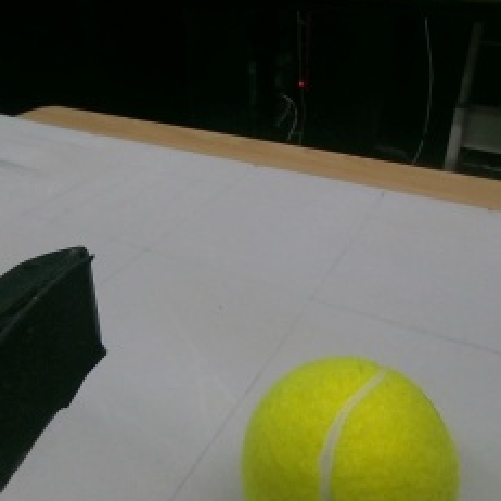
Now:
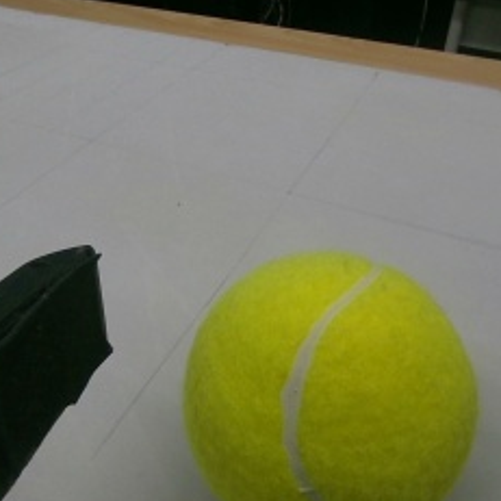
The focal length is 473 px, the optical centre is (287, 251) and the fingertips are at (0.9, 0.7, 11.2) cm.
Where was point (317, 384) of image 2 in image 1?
[342, 451]
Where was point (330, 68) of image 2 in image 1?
[344, 189]
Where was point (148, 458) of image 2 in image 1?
out of view
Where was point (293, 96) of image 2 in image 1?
[313, 213]
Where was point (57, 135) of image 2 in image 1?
[117, 244]
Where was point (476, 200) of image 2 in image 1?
[468, 308]
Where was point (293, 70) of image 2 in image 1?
[312, 190]
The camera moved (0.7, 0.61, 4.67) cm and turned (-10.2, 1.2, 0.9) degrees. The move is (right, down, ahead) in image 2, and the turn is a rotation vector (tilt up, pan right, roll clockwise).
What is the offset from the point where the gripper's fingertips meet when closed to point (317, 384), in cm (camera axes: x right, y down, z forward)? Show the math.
Match in image 1: (342, 451)
Lens distortion: small
Without the rotation = (342, 451) rotated by (10.2, -1.2, -0.9) degrees = (331, 357)
Shift in y = 357 - 384 = -27 px
Pixels from centre = 357 - 251 = 106 px
Depth = (focal length * move down - pixels from centre * move ahead) / shift = (473 * 0.61 - 106 * 4.67) / (-27) = (288.53 - 495.02) / (-27) = -206.49 / (-27) = 7.6 cm
Right of the camera = (x - centre x) * depth / focal length = (317 - 287) * 7.6 / 473 = 0.5 cm
Down from the camera = (y - centre y) * depth / focal length = (384 - 251) * 7.6 / 473 = 2.1 cm
Offset = (right, down, depth) - fingertips = (0.5, 2.1, 7.6) - (0.9, 0.7, 11.2) = (-0.4, 1.4, -3.6) cm
Between the fingers? maybe
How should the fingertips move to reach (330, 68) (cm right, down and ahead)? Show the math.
Match in image 1: (344, 189)
Lens distortion: small
Without the rotation = (344, 189) rotated by (10.2, -1.2, -0.9) degrees = (334, 100)
Shift in y = 100 - 68 = 32 px
Pixels from centre = 100 - 251 = -151 px
Depth = (focal length * move down - pixels from centre * move ahead) / shift = (473 * 0.61 - (-151) * 4.67) / 32 = (288.53 - (-705.17)) / 32 = 993.7 / 32 = 31.1 cm
Right of the camera = (x - centre x) * depth / focal length = (330 - 287) * 31.1 / 473 = 2.8 cm
Down from the camera = (y - centre y) * depth / focal length = (68 - 251) * 31.1 / 473 = -12.0 cm
Offset = (right, down, depth) - fingertips = (2.8, -12.0, 31.1) - (0.9, 0.7, 11.2) = (1.9, -12.7, 19.9) cm
Between the fingers? no
